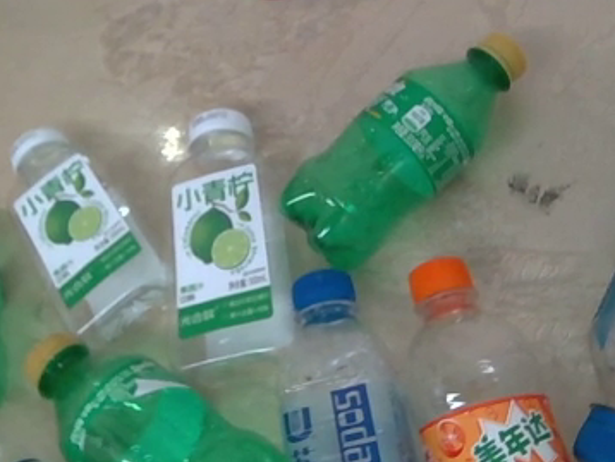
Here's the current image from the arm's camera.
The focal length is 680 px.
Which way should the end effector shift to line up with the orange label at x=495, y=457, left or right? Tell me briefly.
With respect to the fingers, the orange label at x=495, y=457 is located on the right.
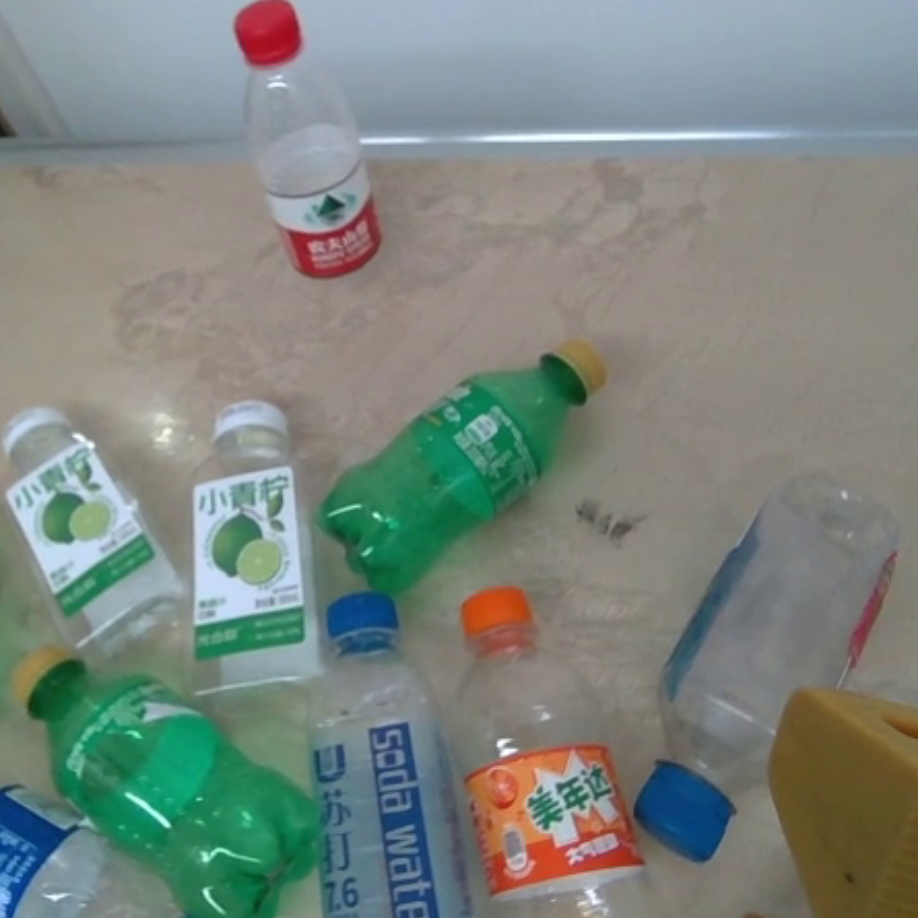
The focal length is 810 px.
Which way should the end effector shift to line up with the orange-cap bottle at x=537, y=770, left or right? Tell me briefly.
With respect to the fingers, the orange-cap bottle at x=537, y=770 is located on the right.
